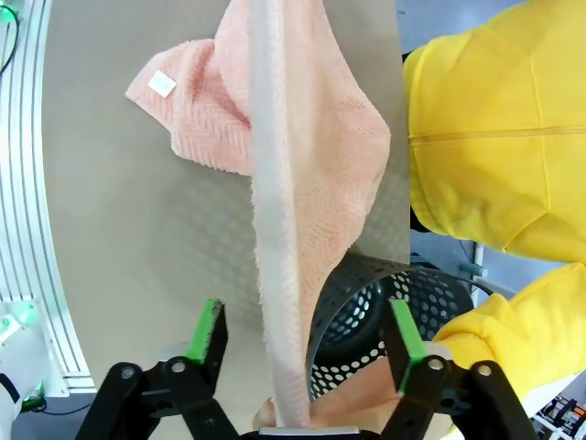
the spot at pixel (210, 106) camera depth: 41.1 centimetres
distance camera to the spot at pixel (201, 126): 41.4 centimetres
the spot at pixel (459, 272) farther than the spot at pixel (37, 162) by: 131.1 centimetres
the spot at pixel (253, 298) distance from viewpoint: 51.4 centimetres
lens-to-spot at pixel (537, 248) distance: 39.6 centimetres
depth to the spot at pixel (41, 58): 45.6 centimetres
